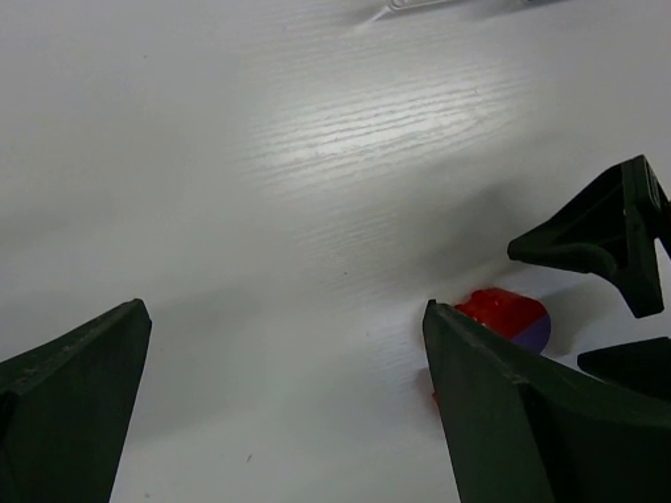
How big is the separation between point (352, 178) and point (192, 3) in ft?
0.418

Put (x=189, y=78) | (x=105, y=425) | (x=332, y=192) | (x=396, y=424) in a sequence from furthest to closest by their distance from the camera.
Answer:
(x=396, y=424) → (x=332, y=192) → (x=189, y=78) → (x=105, y=425)

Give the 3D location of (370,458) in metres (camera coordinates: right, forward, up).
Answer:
(0.022, 0.323, -0.129)

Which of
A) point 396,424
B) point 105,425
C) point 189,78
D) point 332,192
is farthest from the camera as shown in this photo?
point 396,424

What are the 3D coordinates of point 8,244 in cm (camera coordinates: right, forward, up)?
(-16.9, 25.6, 0.3)

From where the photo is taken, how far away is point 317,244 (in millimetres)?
300

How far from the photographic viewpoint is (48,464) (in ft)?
0.299

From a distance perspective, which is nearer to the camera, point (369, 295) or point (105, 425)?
point (105, 425)

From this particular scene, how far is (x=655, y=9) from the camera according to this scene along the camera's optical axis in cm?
34.2

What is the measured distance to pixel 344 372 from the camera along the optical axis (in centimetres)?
31.2

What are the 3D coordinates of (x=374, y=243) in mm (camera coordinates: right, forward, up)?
(23, 309, 5)

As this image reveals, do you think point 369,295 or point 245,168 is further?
point 369,295

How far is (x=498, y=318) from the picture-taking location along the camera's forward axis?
302mm

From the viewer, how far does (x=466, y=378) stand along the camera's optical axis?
113 mm

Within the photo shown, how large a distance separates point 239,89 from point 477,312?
0.187 m

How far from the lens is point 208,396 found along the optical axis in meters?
0.292

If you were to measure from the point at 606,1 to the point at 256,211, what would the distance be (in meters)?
0.258

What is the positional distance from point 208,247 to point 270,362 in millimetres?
76

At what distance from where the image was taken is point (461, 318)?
0.128m

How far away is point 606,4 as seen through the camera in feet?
1.091

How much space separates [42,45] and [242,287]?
6.35 inches

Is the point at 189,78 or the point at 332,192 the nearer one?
the point at 189,78
